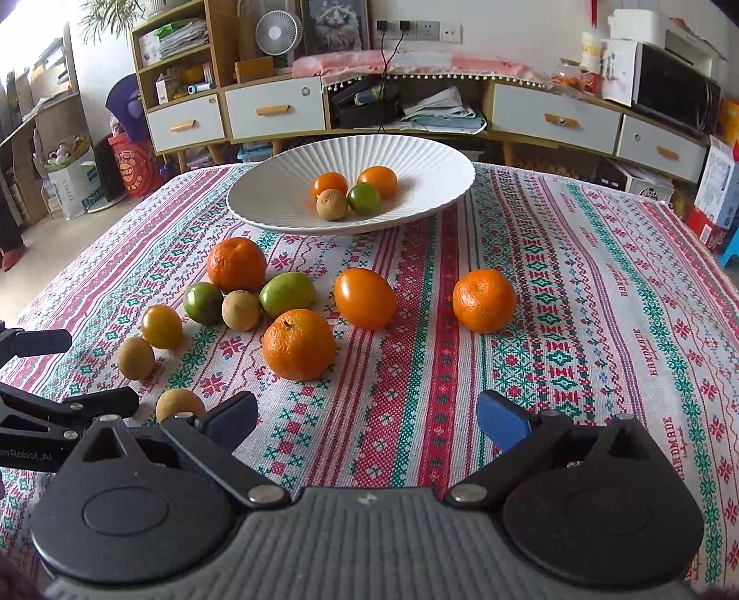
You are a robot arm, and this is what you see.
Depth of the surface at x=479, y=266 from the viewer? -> 242 mm
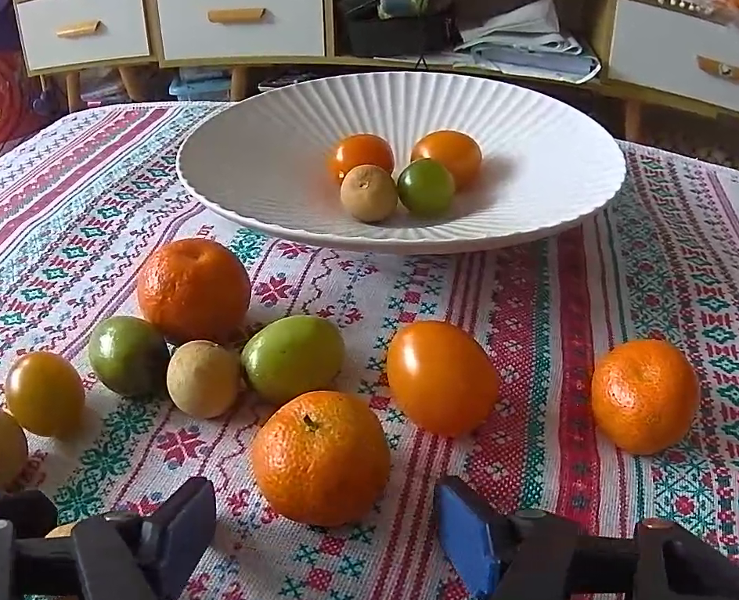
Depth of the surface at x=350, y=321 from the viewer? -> 221 mm
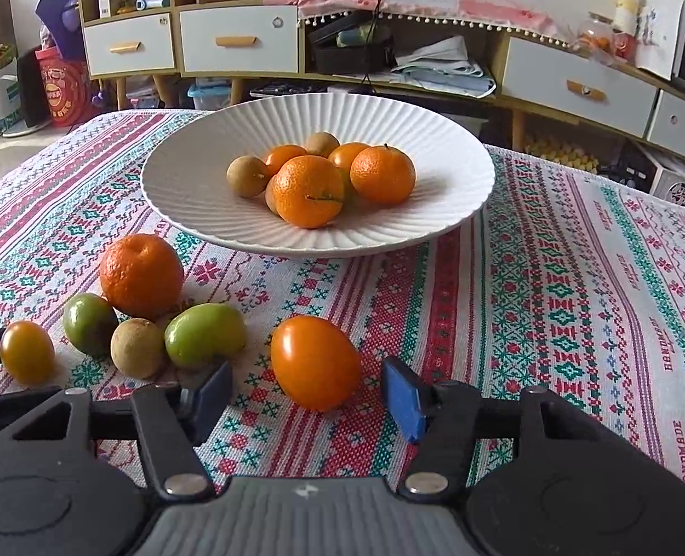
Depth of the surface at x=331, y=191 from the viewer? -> 200 mm
